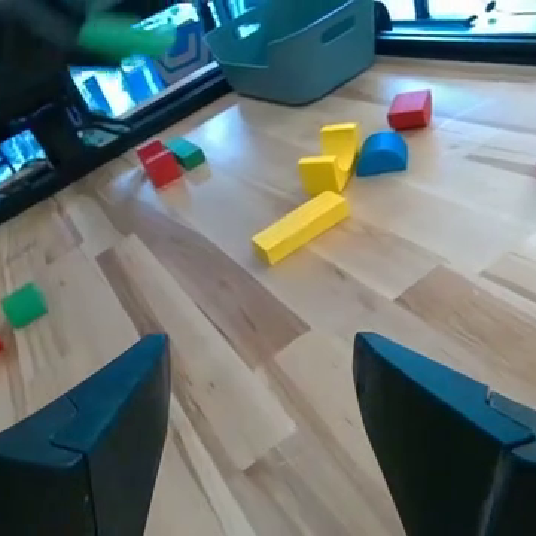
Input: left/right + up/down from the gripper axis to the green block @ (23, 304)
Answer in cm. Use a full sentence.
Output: To line the gripper up with the green block @ (23, 304) in its own frame, it should move 17.7 centimetres to the left and 11.4 centimetres down.
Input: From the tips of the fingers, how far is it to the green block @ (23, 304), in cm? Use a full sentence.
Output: Distance from the claw tips to the green block @ (23, 304) is estimated at 34.4 centimetres.
